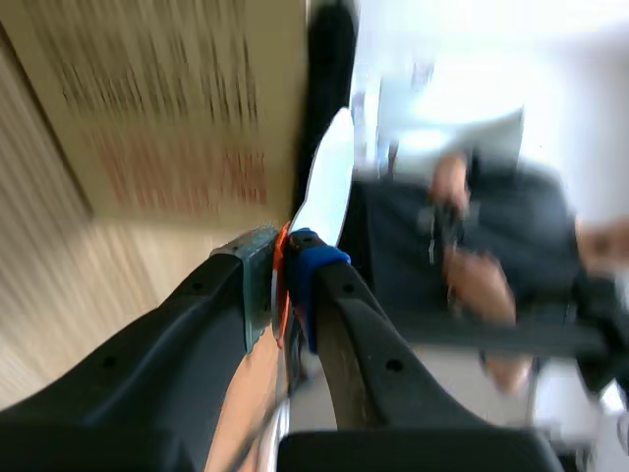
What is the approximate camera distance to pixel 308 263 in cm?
9.1

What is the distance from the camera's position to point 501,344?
0.764 metres

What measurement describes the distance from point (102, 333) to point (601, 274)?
3.238 feet

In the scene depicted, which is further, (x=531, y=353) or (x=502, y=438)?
(x=531, y=353)

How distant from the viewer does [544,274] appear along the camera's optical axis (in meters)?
0.895

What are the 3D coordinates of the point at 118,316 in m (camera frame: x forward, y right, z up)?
(0.203, -0.107, -0.044)

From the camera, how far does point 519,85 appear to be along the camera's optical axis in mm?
2315

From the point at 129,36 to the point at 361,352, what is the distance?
0.388ft

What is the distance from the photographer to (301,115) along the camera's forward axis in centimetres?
12.8

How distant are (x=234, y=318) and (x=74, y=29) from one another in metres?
0.107

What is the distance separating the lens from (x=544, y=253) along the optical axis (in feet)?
2.976

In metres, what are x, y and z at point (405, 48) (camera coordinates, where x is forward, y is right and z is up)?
(2.384, 0.530, 1.151)

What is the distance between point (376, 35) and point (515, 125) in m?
1.032

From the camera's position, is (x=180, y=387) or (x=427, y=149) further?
(x=427, y=149)

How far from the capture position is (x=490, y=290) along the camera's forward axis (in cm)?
79.1

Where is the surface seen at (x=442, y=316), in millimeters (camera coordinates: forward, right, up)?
(794, 253, -171)

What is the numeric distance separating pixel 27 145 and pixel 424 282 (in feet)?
2.860

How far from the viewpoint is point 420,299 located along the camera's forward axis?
36.07 inches

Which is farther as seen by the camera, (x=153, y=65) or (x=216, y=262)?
(x=153, y=65)

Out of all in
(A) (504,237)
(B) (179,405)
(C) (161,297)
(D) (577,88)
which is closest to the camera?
(B) (179,405)

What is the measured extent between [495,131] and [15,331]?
114.98 inches

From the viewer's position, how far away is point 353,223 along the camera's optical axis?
38.66 inches

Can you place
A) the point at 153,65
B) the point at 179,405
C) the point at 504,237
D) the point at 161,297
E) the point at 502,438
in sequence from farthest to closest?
the point at 504,237
the point at 161,297
the point at 153,65
the point at 179,405
the point at 502,438
